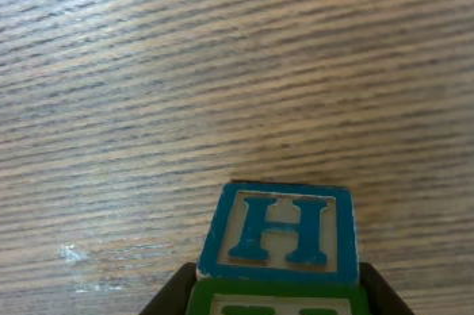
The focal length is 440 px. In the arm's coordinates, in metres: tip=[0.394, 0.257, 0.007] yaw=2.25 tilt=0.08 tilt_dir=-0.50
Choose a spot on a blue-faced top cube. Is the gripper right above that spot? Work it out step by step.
Blue-faced top cube: at (283, 234)
Going straight down, the gripper lands at: (282, 228)
Gap right in the picture ≈ 0.002 m
Gap up in the picture ≈ 0.015 m
Picture right, in the arm's axes = (cos(yaw), sin(yaw)) = (cos(2.25), sin(2.25)) = (-0.628, 0.778)
Picture up, in the arm's axes = (-sin(yaw), cos(yaw)) = (-0.778, -0.628)
Move = gap right · picture right + gap up · picture up = 0.002 · (-0.628, 0.778) + 0.015 · (-0.778, -0.628) = (-0.013, -0.008) m
Target = tip + move = (0.394, 0.257) + (-0.013, -0.008) = (0.381, 0.249) m
Length of the move = √((-0.013)² + (-0.008)²) = 0.015 m
Lined up (within 0.02 m)? 0.015 < 0.02, so yes
